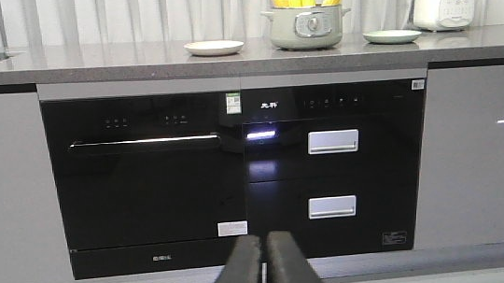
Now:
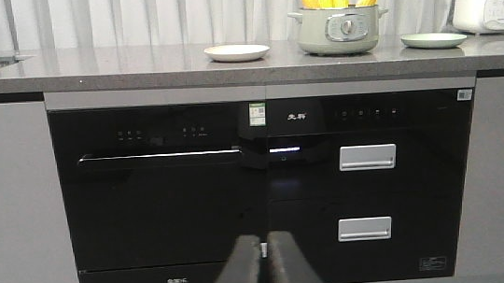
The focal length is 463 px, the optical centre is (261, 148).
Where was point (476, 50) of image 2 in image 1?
[432, 45]
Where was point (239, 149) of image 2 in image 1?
[217, 135]
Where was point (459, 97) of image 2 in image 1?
[413, 87]
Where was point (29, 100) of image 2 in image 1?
[23, 91]
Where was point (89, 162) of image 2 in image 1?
[79, 147]
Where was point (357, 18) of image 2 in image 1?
[322, 16]
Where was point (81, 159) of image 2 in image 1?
[72, 145]
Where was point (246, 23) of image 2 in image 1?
[224, 21]
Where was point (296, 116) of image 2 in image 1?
[268, 104]
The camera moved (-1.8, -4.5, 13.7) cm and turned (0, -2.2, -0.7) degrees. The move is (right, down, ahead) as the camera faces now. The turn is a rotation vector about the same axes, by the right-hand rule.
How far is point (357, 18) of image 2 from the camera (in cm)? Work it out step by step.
Same point in image 1: (322, 16)
Lens distortion: small
Corrected for the turn = (322, 16) rotated by (0, 2.2, 0.7) degrees = (342, 16)
Shift in x = 342 − 357 = -15 px
Pixels from centre = 342 − 261 = 81 px
Depth = (focal length × move right − pixels from centre × move ahead) ÷ shift = (463 × (-1.8) − 81 × 13.7) ÷ (-15) = (-833.4 − 1109.7) ÷ (-15) = -1943.1 ÷ (-15) = 129.5 cm
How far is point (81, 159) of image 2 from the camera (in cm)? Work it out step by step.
Same point in image 1: (72, 145)
Lens distortion: small
Corrected for the turn = (72, 145) rotated by (0, 2.2, 0.7) degrees = (92, 143)
Shift in y = 143 − 159 = -16 px
Pixels from centre = 143 − 148 = -5 px
Depth = (focal length × move down − pixels from centre × move ahead) ÷ shift = (463 × (-4.5) − (-5) × 13.7) ÷ (-16) = (-2083.5 − (-68.5)) ÷ (-16) = -2015 ÷ (-16) = 125.9 cm
